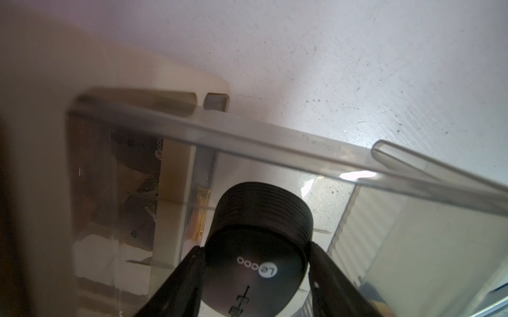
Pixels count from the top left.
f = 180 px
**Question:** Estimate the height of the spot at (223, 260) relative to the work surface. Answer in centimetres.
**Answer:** roughly 11.9 cm

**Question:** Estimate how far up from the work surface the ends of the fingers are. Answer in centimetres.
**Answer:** roughly 11.0 cm

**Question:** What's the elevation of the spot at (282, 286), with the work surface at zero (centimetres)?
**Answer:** roughly 11.9 cm

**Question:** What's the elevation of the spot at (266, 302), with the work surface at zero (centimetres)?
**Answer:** roughly 11.9 cm

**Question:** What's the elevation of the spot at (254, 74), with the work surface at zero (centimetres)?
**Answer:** roughly 0.0 cm

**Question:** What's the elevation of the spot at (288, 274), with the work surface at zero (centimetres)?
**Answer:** roughly 12.0 cm

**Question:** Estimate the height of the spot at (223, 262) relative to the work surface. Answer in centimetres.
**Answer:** roughly 11.9 cm

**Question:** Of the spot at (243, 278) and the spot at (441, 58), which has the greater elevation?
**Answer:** the spot at (243, 278)

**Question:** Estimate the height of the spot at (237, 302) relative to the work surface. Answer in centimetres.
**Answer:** roughly 11.9 cm

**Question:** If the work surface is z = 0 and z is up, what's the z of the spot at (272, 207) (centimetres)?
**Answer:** roughly 10.9 cm

